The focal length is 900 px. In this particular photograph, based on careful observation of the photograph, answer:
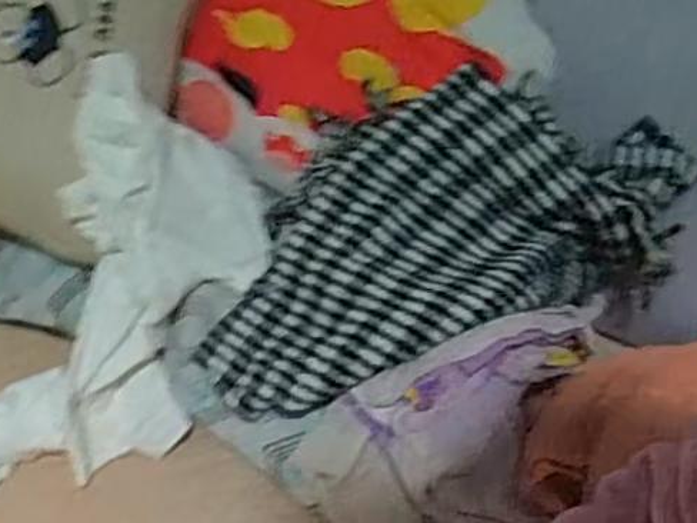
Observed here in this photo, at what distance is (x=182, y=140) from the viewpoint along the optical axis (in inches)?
30.49

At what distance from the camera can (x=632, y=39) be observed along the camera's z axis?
0.702m

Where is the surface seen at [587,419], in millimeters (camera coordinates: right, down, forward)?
(195, 129, 744)

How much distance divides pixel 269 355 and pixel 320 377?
6.1 centimetres

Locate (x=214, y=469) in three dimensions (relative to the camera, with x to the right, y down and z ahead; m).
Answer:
(-0.112, 0.174, 0.747)

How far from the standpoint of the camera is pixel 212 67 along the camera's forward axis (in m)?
0.853

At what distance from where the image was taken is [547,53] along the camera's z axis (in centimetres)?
71.6

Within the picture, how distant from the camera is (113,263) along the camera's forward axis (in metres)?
0.733

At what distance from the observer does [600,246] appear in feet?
2.406

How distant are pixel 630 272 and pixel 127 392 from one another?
1.425ft

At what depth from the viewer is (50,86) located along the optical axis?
781mm

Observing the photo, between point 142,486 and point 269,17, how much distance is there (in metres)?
0.429

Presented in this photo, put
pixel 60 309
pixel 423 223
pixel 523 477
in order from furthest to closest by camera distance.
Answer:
pixel 60 309, pixel 423 223, pixel 523 477

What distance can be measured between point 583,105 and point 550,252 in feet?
0.419

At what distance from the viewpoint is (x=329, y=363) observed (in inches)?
26.23

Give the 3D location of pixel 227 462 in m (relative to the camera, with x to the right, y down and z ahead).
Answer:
(-0.101, 0.168, 0.749)

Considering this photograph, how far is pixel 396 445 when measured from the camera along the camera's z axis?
0.654 metres

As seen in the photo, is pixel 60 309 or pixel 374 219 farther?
pixel 60 309

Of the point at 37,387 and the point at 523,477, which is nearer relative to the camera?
the point at 523,477

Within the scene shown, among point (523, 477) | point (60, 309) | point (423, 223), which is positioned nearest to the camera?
point (523, 477)

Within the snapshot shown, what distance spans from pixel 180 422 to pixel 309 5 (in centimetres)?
38.4

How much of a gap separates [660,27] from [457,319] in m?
0.272
